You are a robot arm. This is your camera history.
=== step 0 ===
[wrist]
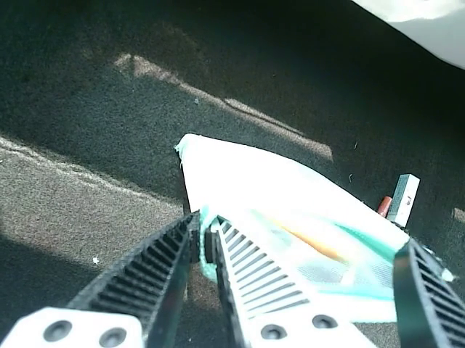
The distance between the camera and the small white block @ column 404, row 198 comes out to 357 mm.
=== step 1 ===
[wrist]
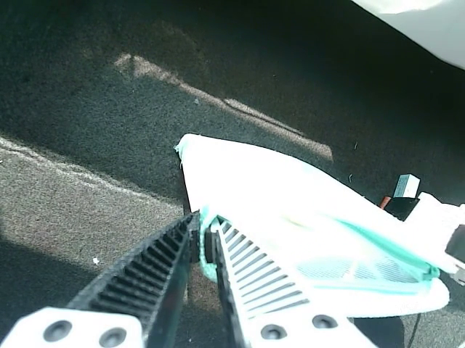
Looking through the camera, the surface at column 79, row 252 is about 282 mm away.
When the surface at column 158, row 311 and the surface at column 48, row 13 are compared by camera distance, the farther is the surface at column 48, row 13.
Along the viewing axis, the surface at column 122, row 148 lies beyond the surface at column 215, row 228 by 157 mm.
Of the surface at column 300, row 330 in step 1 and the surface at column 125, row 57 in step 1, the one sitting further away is the surface at column 125, row 57 in step 1.
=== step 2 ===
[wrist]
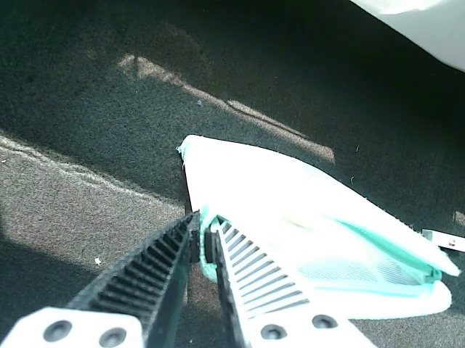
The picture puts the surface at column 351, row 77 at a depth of 360 mm.
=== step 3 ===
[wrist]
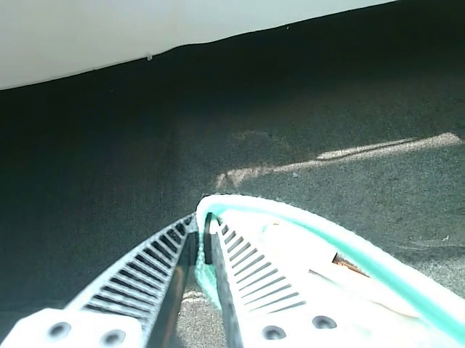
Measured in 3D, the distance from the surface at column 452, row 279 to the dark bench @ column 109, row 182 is 331 mm.
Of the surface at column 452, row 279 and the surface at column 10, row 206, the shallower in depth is the surface at column 452, row 279.
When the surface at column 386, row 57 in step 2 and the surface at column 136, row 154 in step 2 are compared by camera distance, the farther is the surface at column 386, row 57 in step 2.
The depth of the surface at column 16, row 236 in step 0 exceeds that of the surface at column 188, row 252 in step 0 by 147 mm.
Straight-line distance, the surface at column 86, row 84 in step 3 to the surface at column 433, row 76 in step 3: 379 mm.
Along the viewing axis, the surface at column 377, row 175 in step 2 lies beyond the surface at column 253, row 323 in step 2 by 275 mm.
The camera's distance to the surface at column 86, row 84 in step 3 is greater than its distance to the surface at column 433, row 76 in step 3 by 77 mm.
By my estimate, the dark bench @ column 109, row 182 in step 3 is 352 mm from the camera.
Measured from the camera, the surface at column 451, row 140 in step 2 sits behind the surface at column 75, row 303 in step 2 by 298 mm.
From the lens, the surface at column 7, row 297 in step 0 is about 267 mm away.
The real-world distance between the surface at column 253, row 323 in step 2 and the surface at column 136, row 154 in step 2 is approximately 248 mm.
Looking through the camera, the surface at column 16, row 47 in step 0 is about 287 mm away.
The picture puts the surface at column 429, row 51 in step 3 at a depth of 327 mm.
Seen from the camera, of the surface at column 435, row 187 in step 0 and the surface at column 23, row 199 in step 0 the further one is the surface at column 435, row 187 in step 0.
